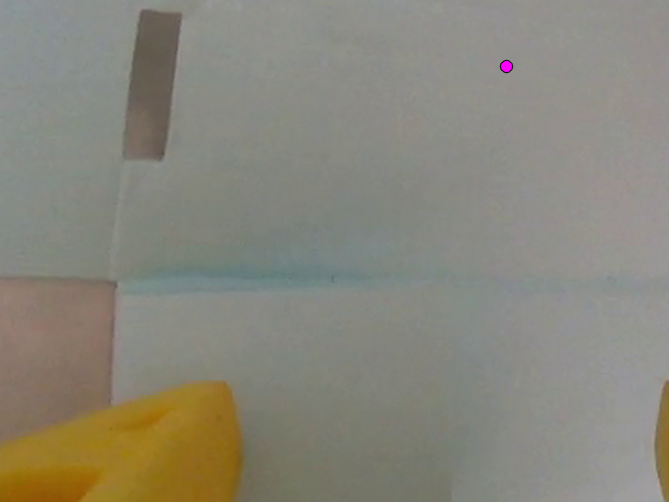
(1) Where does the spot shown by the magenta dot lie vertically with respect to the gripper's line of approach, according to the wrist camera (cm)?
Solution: Seen from the wrist camera, the spot shown by the magenta dot sits off the gripper axis vertically, at 3.3 cm up.
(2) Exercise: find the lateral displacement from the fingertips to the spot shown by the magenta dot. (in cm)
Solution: To be in line with the spot shown by the magenta dot, the fingertips should slide 1.0 cm right.
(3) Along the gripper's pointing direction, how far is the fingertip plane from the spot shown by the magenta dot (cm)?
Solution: The gripper's remaining advance to be level with the spot shown by the magenta dot is 4.0 cm.
